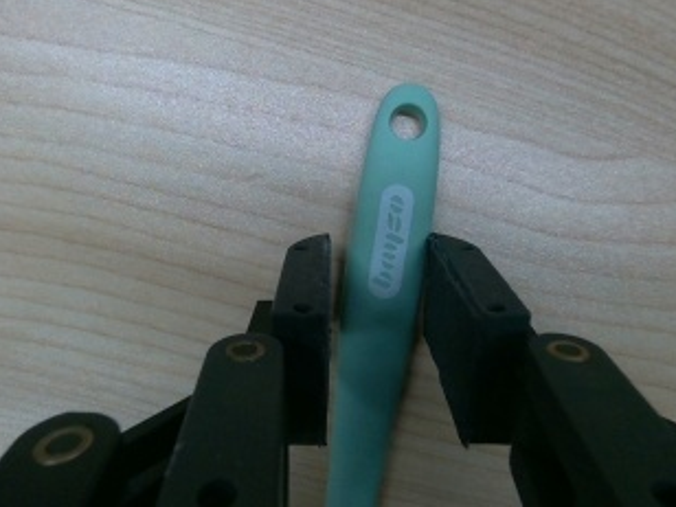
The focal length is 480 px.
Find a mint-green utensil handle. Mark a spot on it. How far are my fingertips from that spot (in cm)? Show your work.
Where the fingertips would meet: at (377, 271), depth: about 11.2 cm
Mint-green utensil handle: at (385, 299), depth: about 8.8 cm
Ahead = object depth - fingertip depth = 8.8 - 11.2 = -2.4 cm
Right of the fingertips: about 0.0 cm
Down from the fingertips: about 0.4 cm
Distance = sqrt(ahead^2 + right^2 + down^2) = sqrt((-2.4)^2 + 0.0^2 + 0.4^2) = 2.4 cm
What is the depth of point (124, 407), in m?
0.115
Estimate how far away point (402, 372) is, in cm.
10.2
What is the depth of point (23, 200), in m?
0.112
